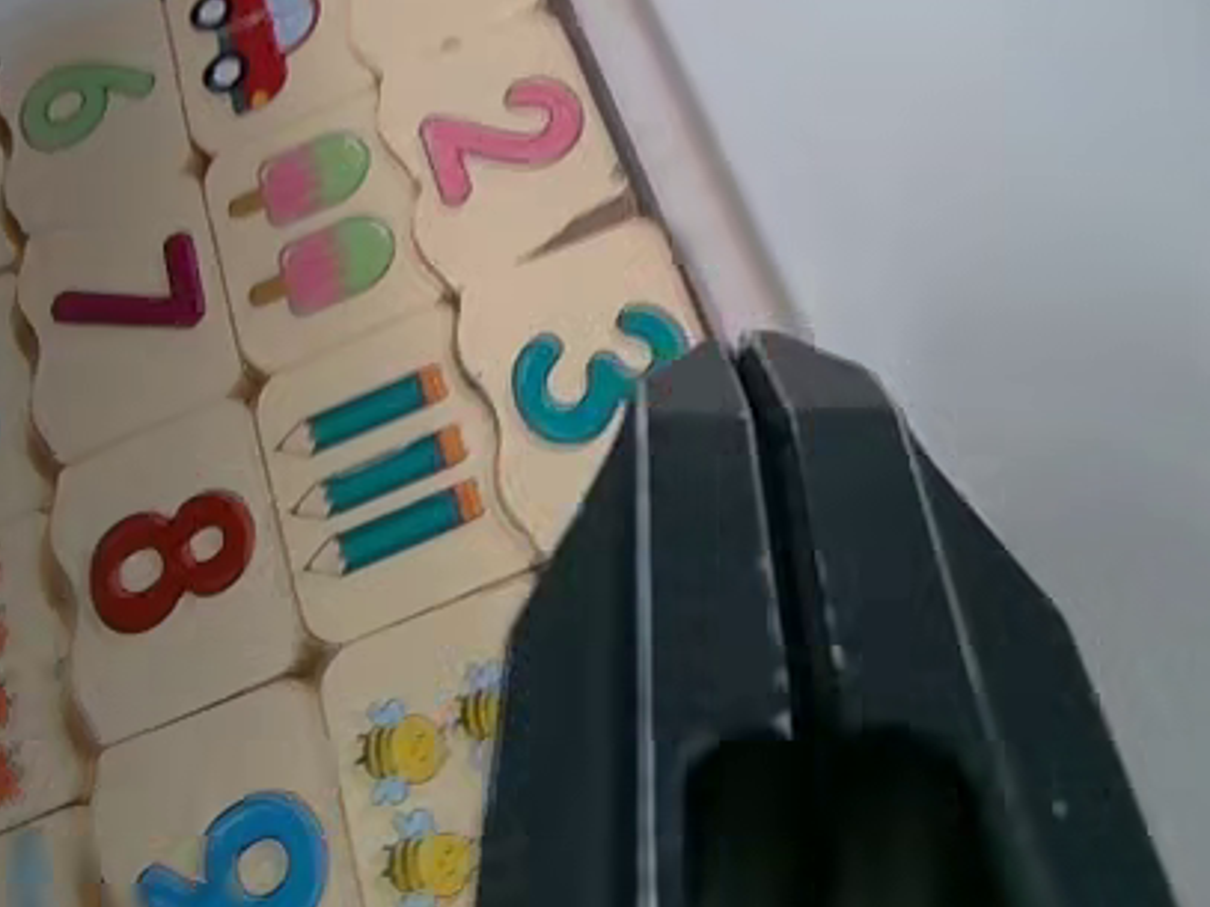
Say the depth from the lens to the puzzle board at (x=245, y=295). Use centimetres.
about 15.1 centimetres
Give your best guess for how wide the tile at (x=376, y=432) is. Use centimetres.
about 2.7 centimetres
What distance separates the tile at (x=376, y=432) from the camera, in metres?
about 0.140 metres
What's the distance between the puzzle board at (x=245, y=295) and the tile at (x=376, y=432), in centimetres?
about 2.8 centimetres
